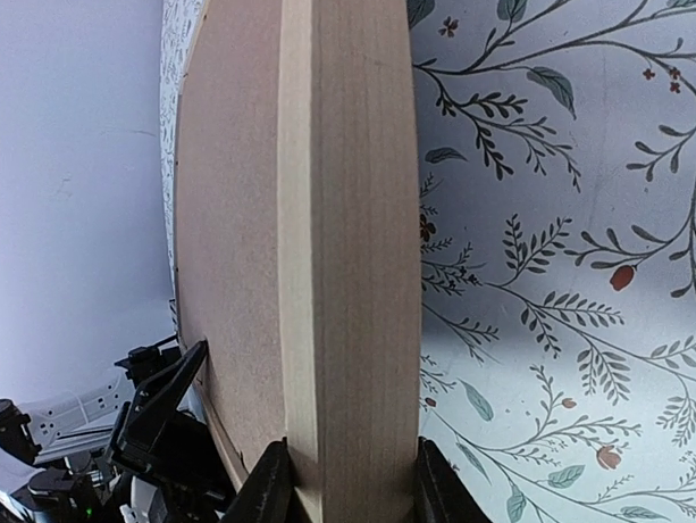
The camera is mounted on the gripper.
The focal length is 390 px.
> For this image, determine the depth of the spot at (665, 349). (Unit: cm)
Roughly 10.6 cm.
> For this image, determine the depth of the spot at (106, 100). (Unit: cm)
Roughly 63.5 cm.
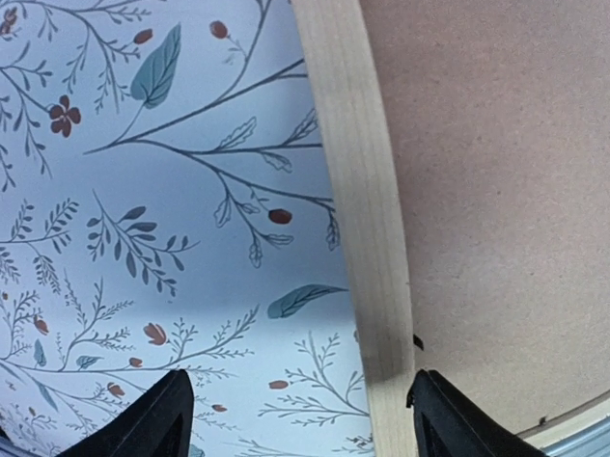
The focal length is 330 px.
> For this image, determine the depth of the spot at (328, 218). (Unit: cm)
Roughly 11.6 cm.
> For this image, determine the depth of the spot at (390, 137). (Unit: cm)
Roughly 8.8 cm.
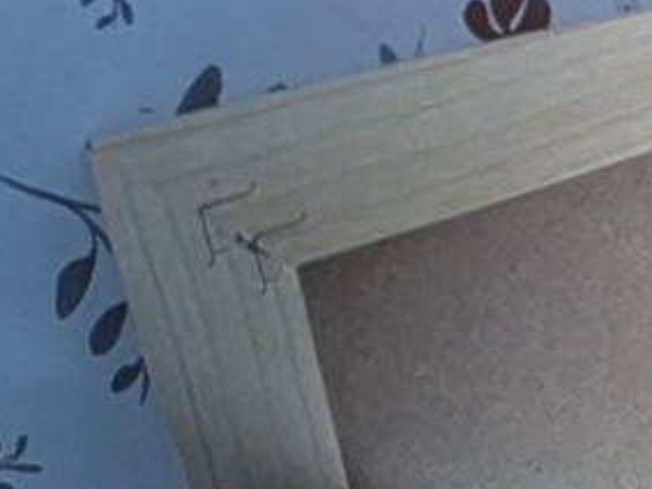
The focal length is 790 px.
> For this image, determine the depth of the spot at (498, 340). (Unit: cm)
Roughly 10.6 cm.
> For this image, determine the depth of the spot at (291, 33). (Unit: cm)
Roughly 10.5 cm.
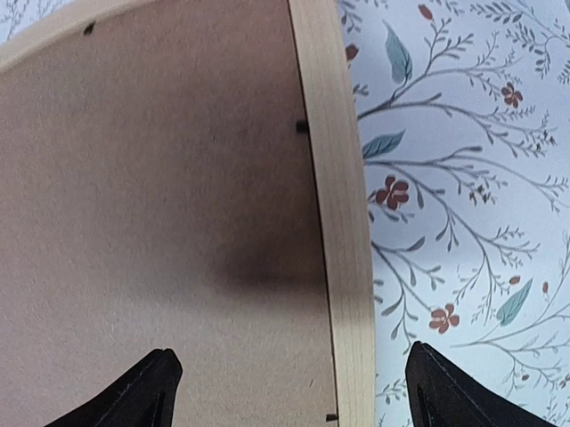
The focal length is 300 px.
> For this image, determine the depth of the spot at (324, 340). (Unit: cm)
Roughly 12.3 cm.
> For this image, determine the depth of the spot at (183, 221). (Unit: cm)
Roughly 11.8 cm.
